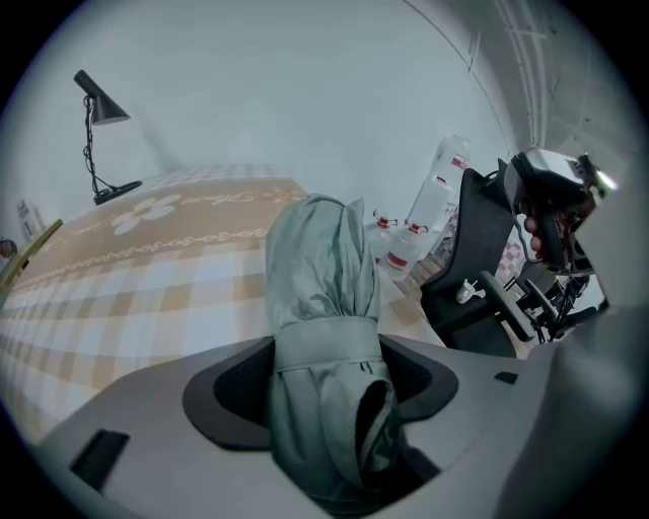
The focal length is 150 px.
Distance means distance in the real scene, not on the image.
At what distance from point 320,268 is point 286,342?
5.2cm

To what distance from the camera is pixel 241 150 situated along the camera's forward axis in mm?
600

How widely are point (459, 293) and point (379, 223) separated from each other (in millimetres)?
631

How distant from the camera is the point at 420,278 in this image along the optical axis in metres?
1.39

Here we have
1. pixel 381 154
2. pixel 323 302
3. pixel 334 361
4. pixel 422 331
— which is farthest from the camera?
pixel 381 154

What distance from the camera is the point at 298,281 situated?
0.10 m

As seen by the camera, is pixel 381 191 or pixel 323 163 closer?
pixel 323 163

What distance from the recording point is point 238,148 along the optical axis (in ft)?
1.93

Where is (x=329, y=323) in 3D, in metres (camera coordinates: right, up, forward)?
(0.003, -0.037, 0.083)

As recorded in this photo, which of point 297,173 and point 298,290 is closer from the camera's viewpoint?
point 298,290

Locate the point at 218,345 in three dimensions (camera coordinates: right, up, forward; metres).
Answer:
(-0.078, -0.064, 0.091)

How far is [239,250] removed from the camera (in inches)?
6.71

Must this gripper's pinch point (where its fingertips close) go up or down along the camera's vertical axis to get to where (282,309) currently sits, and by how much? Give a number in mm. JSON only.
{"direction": "up", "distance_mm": 19}

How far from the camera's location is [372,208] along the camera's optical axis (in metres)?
1.19

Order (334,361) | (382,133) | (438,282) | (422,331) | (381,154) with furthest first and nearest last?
(381,154) → (382,133) → (438,282) → (422,331) → (334,361)

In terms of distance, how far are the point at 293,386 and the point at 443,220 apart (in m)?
1.75

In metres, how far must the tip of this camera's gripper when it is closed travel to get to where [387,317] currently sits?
0.06

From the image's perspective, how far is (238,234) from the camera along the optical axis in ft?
0.63

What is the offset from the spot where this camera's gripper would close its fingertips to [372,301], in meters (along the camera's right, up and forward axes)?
(0.024, 0.026, -0.013)

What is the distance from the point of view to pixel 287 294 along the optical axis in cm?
10.0

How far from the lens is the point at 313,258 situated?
0.10 m

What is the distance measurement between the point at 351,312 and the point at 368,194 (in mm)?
1164

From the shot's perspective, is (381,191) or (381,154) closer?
(381,154)

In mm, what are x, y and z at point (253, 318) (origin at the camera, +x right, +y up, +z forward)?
(-58, -49, 114)

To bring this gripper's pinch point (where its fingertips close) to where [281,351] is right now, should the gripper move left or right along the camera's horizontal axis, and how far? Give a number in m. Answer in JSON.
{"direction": "left", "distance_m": 0.035}

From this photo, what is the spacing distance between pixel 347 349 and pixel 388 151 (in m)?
1.22

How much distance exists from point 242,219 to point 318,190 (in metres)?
0.79
